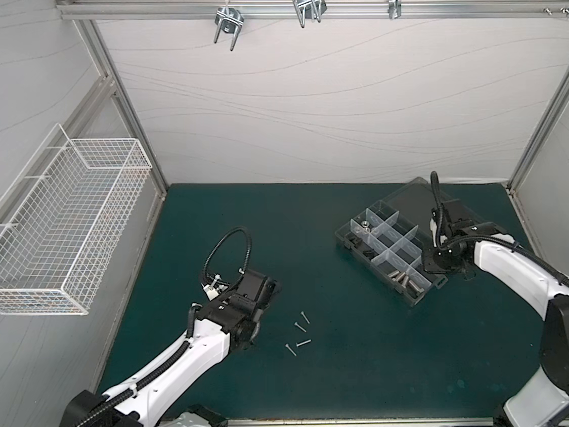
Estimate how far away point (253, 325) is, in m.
0.64
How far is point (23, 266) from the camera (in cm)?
65.2
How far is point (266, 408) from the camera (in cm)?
81.4
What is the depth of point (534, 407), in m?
0.59
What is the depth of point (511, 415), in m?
0.65
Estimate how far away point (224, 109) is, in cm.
105.4
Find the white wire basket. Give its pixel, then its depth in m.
(50, 246), 0.697 m
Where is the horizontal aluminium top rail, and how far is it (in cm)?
(293, 7), 69.1 cm
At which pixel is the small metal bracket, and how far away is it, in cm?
(395, 10), 80.3 cm
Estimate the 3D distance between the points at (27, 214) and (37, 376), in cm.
31.1
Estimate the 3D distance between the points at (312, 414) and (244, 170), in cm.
76.9
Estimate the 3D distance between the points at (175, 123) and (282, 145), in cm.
32.0
